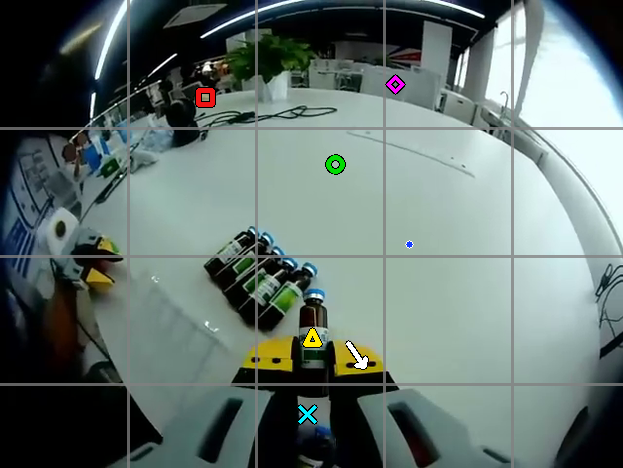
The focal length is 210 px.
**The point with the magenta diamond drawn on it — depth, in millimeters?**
Maybe 962 mm.

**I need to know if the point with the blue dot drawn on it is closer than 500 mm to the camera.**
yep

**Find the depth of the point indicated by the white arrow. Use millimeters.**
It's 76 mm away.

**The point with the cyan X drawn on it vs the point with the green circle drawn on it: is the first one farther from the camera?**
nope

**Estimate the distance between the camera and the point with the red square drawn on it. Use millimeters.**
The camera is 1045 mm from the point with the red square drawn on it.

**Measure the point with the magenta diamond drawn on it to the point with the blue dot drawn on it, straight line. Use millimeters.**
Roughly 1294 mm in a straight line.

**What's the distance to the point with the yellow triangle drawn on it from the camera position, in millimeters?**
Around 102 mm.

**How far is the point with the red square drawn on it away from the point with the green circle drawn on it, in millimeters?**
1443 mm or so.

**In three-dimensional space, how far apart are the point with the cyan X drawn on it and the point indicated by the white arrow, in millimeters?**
Roughly 87 mm.

